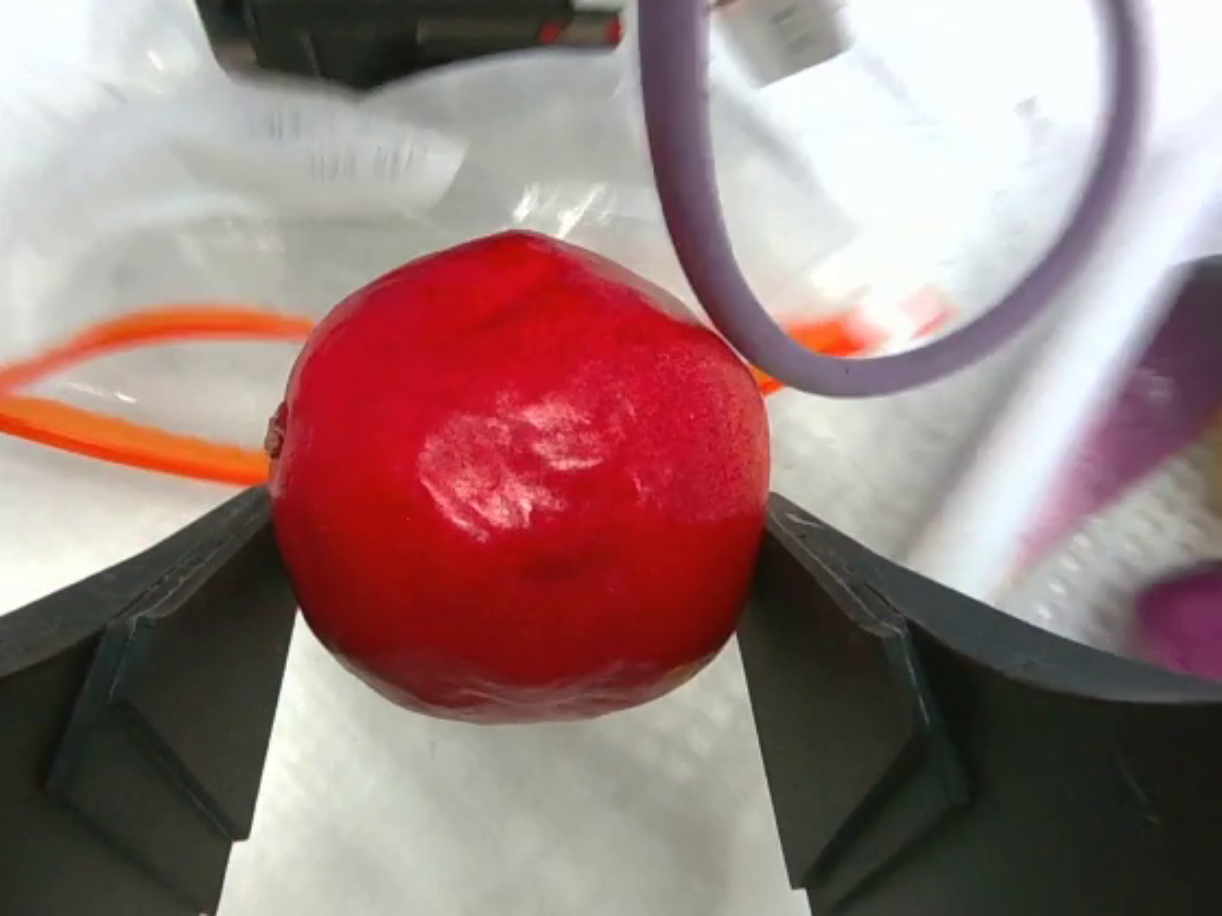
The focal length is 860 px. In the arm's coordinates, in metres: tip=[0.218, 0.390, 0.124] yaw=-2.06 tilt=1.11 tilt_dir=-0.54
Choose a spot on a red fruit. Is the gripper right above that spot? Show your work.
Red fruit: pixel (519, 477)
Going straight down, the gripper lands at: (501, 496)
Error right in the image ~ -0.003 m
Error up in the image ~ -0.004 m
Image right, in the arm's axes = (cos(yaw), sin(yaw)) = (cos(-2.06), sin(-2.06)) = (-0.470, -0.883)
Image up, in the arm's axes = (-sin(yaw), cos(yaw)) = (0.883, -0.470)
Move = error right * image right + error up * image up = -0.003 * (-0.470, -0.883) + (-0.004) * (0.883, -0.470) = (-0.002, 0.005) m
New position = tip + move = (0.218, 0.390) + (-0.002, 0.005) = (0.216, 0.395) m
Length of the move = sqrt((-0.002)**2 + 0.005**2) = 0.005 m
Lined up (within 0.02 m)? 0.005 < 0.02, so yes
